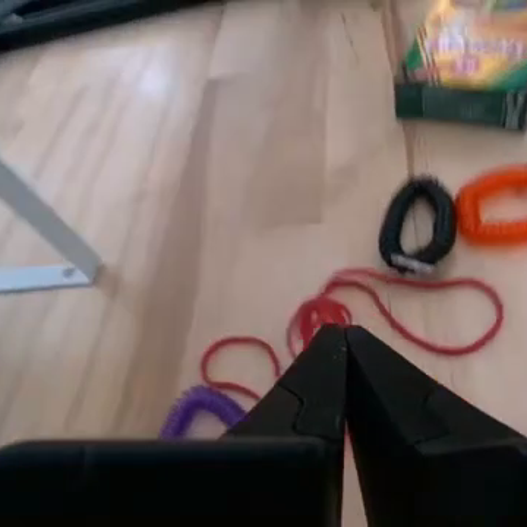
Suppose this picture is shown in an ordinary, unmirrored preview. Does the black coil near (425, 189) appear on the right or left side of the orange coil near (523, 176)?
left

Using top-left origin pixel coordinates, which of the purple coil near (201, 400) or the orange coil near (523, 176) has the maximum vertical coordinate?
the purple coil

If my eyes are on the purple coil near (201, 400) and I'm where the camera is, should I glance left or right to spot the orange coil near (523, 176)?
right

Which appears later when sweeping across the photo from left to right, the purple coil near (201, 400) or the black coil near (425, 189)?
the black coil

Would the orange coil near (523, 176) have a smaller row number than the purple coil near (201, 400) in an image array where row 0 is the top?
yes

